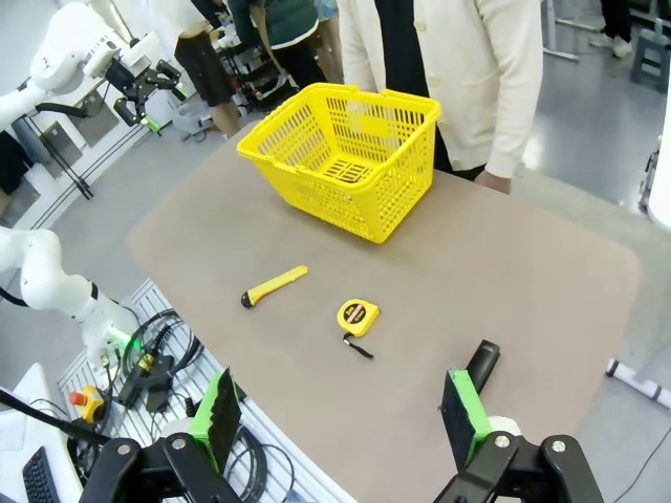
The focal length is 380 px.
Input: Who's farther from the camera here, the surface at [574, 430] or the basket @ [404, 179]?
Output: basket @ [404, 179]
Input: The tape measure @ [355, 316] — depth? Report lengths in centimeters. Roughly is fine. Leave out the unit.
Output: 62
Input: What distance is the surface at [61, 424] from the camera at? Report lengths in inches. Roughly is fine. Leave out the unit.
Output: 20
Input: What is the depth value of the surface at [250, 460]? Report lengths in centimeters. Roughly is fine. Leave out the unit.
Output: 68
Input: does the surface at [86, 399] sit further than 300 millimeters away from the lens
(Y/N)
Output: Y
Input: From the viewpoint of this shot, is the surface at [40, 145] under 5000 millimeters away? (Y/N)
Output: Y
